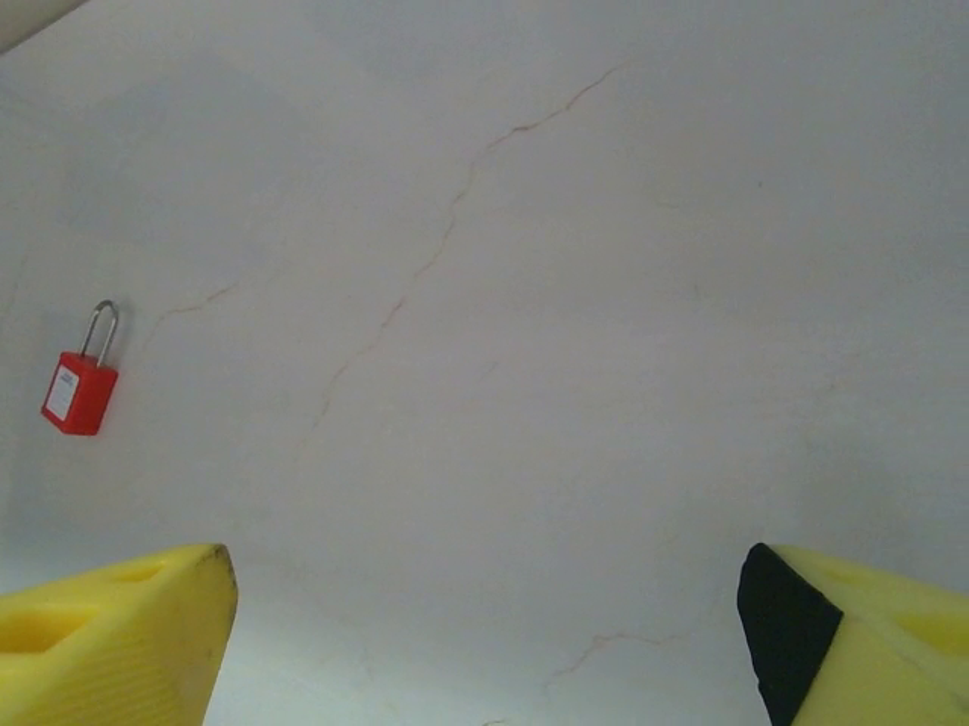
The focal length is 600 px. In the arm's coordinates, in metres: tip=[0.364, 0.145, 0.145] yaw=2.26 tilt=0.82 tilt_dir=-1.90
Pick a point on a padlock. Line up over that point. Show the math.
Padlock: pixel (81, 386)
Spot straight below the gripper: (670, 528)
Error right in the picture ≈ -0.356 m
Error up in the picture ≈ 0.073 m
Picture right, in the arm's axes = (cos(yaw), sin(yaw)) = (cos(2.26), sin(2.26)) = (-0.636, 0.772)
Picture up, in the arm's axes = (-sin(yaw), cos(yaw)) = (-0.772, -0.636)
Move = error right · picture right + error up · picture up = -0.356 · (-0.636, 0.772) + 0.073 · (-0.772, -0.636) = (0.170, -0.321) m
Target = tip + move = (0.364, 0.145) + (0.170, -0.321) = (0.534, -0.176) m
Distance to move = √(0.170² + (-0.321)²) = 0.363 m
Lined up already (within 0.02 m)? 0.363 ≥ 0.02, so no
